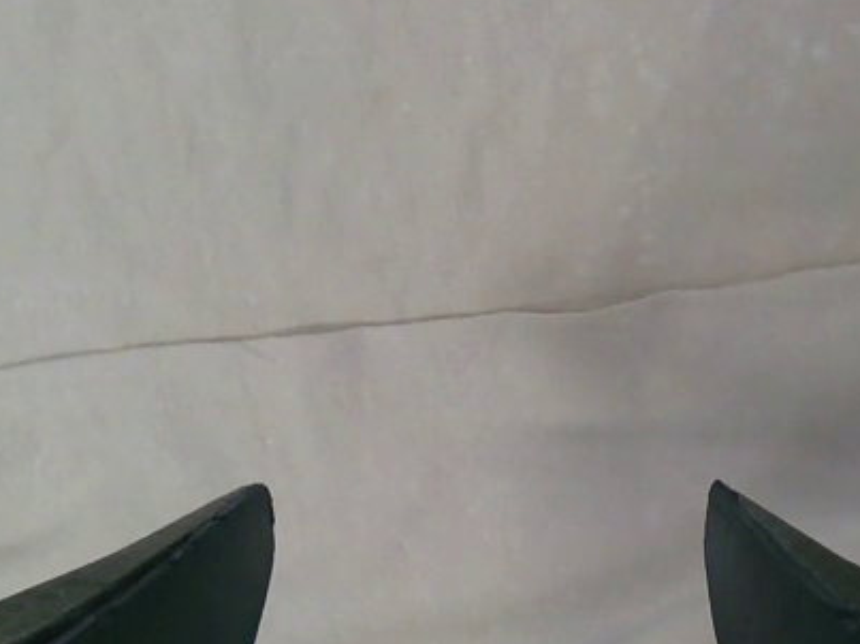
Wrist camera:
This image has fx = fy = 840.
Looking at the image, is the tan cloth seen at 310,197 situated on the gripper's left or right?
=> left
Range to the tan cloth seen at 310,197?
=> 21.3 centimeters
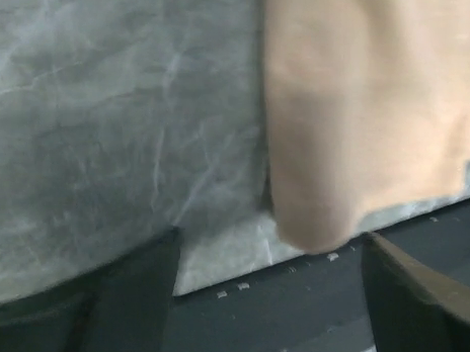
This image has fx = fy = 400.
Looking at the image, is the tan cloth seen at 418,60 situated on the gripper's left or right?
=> right
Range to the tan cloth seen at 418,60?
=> 16.6 centimeters
